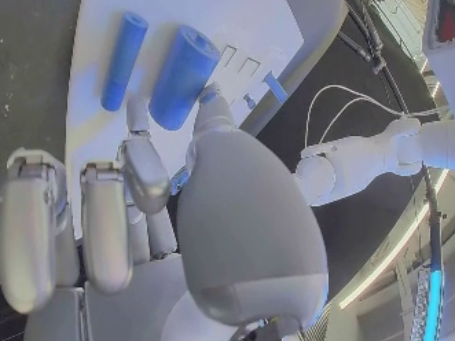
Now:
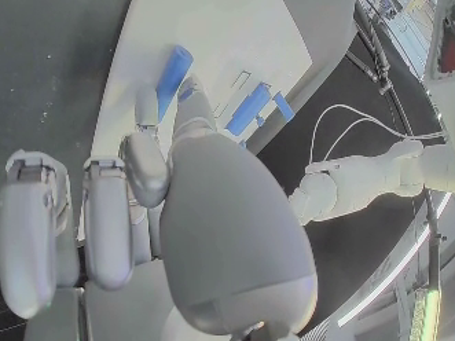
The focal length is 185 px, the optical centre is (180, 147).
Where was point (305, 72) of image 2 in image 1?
[297, 51]
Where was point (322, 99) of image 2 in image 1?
[315, 81]
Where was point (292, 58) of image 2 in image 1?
[282, 35]
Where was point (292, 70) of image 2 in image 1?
[283, 49]
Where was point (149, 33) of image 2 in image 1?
[112, 4]
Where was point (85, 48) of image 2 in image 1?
[41, 28]
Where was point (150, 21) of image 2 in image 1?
out of view
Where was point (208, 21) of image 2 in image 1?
out of view
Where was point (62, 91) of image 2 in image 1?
[22, 79]
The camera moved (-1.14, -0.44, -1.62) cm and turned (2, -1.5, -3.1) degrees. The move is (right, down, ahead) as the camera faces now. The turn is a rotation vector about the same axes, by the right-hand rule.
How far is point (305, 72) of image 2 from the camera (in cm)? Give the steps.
Same point in image 1: (297, 51)
Lens distortion: too large to triangulate
Depth by eye ≈ 33.7 cm
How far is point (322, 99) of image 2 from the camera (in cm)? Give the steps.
Same point in image 1: (315, 81)
Lens distortion: too large to triangulate
Depth by eye ≈ 63.1 cm
